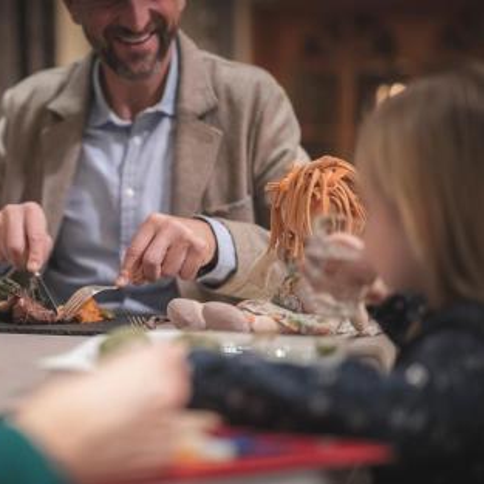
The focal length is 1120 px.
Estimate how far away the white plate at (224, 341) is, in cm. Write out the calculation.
Edge pixels: (39, 360), (346, 348)
Actual size ≈ 31.0 cm
Size in pixels = √((346 − 39)² + (360 − 348)²) = 307 px
Distance from the camera = focal length × actual size / size in pixels = 1120 × 31.0 / 307 = 113.1 cm
